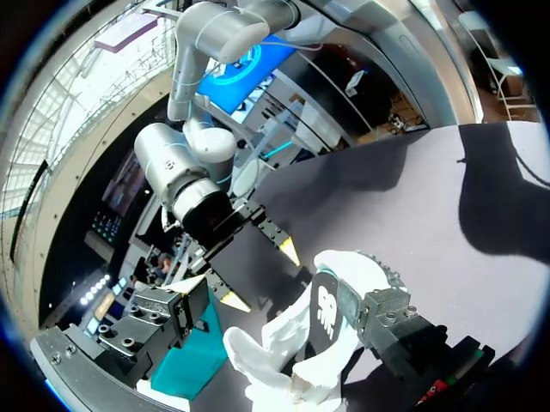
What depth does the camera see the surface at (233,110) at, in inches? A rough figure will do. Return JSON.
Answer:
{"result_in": 47}
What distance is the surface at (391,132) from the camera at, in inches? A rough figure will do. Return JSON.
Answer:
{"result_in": 56}
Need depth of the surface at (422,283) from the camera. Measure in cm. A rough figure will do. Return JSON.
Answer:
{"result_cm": 15}
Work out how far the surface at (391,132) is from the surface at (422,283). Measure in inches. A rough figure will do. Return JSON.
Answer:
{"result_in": 72}
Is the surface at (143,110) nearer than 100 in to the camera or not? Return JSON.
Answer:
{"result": false}
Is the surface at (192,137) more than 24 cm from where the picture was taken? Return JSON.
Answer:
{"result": true}
